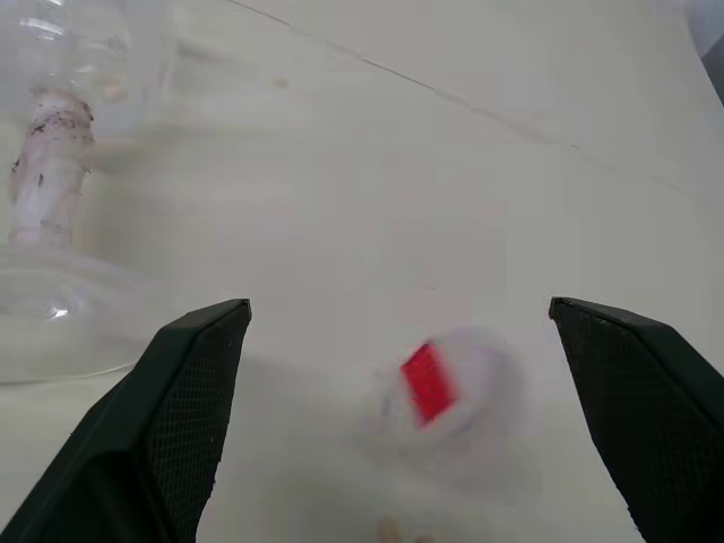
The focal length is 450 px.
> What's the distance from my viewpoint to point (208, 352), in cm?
7.7cm
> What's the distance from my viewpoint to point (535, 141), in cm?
29.8cm
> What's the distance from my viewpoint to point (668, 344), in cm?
7.0cm
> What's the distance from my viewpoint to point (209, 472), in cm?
7.5cm
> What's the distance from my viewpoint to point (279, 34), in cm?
27.0cm
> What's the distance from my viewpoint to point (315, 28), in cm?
28.7cm
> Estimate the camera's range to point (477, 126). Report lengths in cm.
28.7cm
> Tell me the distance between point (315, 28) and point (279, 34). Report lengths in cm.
2.9cm
